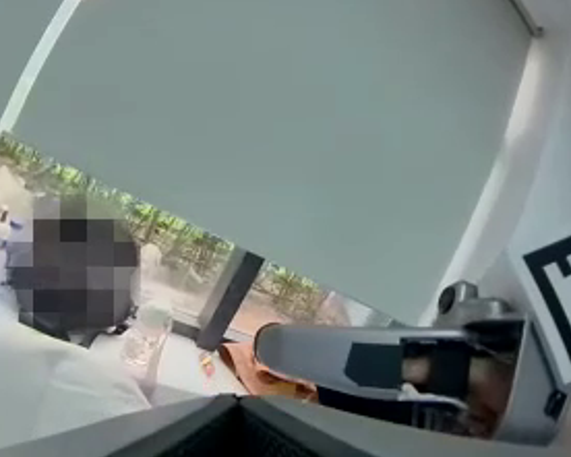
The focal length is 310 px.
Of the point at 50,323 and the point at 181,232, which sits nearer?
the point at 50,323

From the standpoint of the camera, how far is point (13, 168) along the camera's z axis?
0.920m

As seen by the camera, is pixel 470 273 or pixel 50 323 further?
pixel 470 273

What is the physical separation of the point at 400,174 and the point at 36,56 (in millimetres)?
1242

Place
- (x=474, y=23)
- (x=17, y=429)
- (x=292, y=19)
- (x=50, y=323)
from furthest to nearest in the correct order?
(x=474, y=23) → (x=292, y=19) → (x=50, y=323) → (x=17, y=429)

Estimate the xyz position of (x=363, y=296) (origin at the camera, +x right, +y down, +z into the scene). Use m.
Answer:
(0.309, 0.267, 1.222)

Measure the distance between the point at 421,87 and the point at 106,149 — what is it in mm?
1133

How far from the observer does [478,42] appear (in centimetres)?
125.8

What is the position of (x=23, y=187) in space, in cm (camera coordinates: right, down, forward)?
(-96.0, -16.6, 91.6)

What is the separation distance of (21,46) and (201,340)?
106.6cm

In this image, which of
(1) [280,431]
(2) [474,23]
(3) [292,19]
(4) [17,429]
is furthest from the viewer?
(2) [474,23]

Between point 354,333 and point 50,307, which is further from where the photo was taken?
point 50,307

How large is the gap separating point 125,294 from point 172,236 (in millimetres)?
473

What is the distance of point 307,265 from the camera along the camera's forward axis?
1.077 metres

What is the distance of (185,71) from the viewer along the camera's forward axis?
0.787m

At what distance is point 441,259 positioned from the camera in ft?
4.604

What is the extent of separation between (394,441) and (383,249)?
1.196m

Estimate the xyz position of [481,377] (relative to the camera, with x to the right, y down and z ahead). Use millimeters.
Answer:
(102, 74, 142)

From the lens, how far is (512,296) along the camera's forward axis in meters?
0.138

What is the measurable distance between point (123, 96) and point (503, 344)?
0.900 m

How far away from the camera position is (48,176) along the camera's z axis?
0.945m

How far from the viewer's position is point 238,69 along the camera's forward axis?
33.39 inches

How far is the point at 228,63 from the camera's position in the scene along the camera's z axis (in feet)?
2.728
